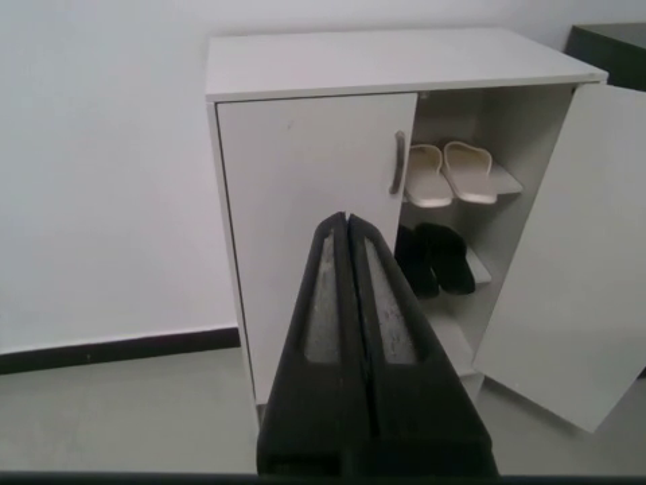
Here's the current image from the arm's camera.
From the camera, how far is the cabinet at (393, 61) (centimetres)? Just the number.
67.0

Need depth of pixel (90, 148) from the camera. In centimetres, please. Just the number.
87.6

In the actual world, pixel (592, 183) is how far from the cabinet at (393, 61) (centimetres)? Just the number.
37.8

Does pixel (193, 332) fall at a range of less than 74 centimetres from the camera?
No

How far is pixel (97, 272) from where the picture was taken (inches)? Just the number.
41.8

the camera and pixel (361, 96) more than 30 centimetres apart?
Yes

